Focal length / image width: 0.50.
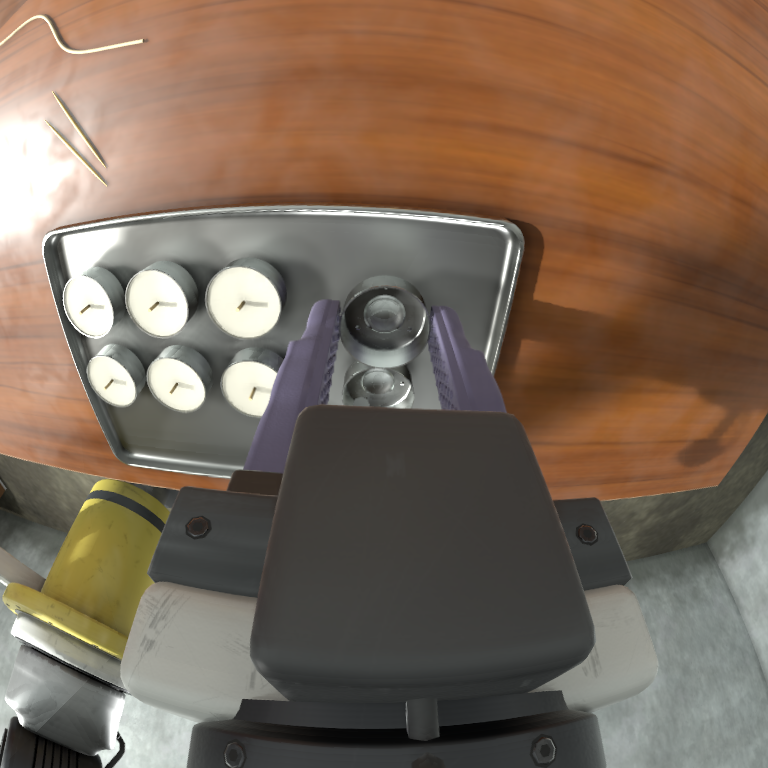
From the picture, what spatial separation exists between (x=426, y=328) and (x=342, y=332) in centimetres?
3.6

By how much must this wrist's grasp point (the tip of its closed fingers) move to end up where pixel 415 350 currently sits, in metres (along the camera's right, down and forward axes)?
(0.013, 0.013, 0.002)

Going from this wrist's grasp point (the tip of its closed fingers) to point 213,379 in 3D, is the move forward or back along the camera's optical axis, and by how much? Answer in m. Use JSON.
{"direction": "forward", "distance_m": 0.047}

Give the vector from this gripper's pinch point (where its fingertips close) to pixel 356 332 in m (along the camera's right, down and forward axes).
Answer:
(-0.013, 0.005, 0.008)

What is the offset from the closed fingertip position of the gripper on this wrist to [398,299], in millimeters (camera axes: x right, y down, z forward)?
(6, -9, -1)

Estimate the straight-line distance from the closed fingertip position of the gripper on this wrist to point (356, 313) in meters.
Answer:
0.013

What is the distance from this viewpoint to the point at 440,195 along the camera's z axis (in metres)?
0.160

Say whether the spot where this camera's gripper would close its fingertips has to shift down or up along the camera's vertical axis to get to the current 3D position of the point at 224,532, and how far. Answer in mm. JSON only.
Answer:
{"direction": "down", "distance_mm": 52}

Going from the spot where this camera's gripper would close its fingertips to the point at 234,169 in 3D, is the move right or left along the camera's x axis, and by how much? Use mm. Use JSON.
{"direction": "left", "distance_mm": 69}

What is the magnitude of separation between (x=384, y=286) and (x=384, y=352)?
39 millimetres

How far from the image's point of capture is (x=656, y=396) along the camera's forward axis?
230 millimetres

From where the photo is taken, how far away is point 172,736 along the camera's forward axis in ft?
3.385

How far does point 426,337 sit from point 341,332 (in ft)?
0.117

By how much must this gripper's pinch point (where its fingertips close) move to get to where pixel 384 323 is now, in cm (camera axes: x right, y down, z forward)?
(0.0, 0.1, 0.5)

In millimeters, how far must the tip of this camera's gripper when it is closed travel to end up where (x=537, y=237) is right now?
87

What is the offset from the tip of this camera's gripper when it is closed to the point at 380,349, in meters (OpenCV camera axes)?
(-0.002, 0.012, 0.013)

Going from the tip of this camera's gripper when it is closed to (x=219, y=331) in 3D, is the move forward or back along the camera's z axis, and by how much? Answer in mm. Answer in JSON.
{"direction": "forward", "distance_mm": 29}

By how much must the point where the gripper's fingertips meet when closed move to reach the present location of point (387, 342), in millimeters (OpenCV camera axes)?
(1, 9, 11)

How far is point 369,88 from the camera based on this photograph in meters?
0.131

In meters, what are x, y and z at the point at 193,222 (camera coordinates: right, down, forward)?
(-0.092, -0.078, 0.160)
